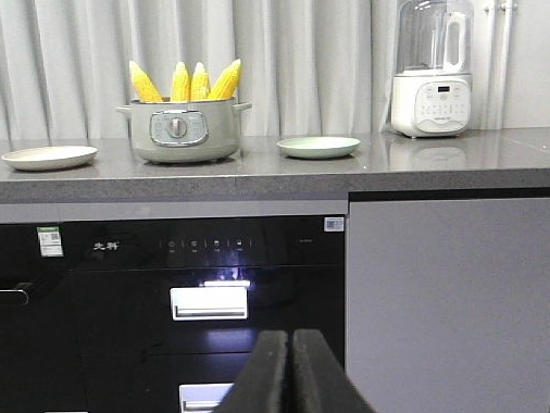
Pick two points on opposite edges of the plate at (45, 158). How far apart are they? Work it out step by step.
Physical size ≈ 18.5 cm
Edge pixels: (7, 162), (95, 154)
Size in the image = sqrt((95 - 7)^2 + (162 - 154)^2) = 88 px
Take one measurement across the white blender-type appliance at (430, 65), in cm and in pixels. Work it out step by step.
Physical size ≈ 19.9 cm
Edge pixels: (396, 65), (470, 66)
Size in the image = sqrt((470 - 396)^2 + (66 - 65)^2) = 74 px
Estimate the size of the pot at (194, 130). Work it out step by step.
Physical size ≈ 25.1 cm
Edge pixels: (130, 132), (239, 129)
Size in the image = sqrt((239 - 130)^2 + (132 - 129)^2) = 109 px
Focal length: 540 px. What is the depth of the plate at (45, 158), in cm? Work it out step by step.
Distance = focal length * physical size / size in the image = 540 * 18.5 / 88 = 113.5 cm
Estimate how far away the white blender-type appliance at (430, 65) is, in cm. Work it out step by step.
Distance = focal length * physical size / size in the image = 540 * 19.9 / 74 = 145.2 cm
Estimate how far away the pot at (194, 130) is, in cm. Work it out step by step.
Distance = focal length * physical size / size in the image = 540 * 25.1 / 109 = 124.3 cm
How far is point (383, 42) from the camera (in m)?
1.590
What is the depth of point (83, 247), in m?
1.113
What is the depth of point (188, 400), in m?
1.248
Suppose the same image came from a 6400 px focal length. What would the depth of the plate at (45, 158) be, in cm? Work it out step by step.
Distance = focal length * physical size / size in the image = 6400 * 18.5 / 88 = 1345.5 cm
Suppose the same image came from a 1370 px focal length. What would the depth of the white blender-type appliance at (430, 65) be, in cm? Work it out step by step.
Distance = focal length * physical size / size in the image = 1370 * 19.9 / 74 = 368.4 cm
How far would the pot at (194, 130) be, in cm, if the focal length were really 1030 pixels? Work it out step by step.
Distance = focal length * physical size / size in the image = 1030 * 25.1 / 109 = 237.2 cm
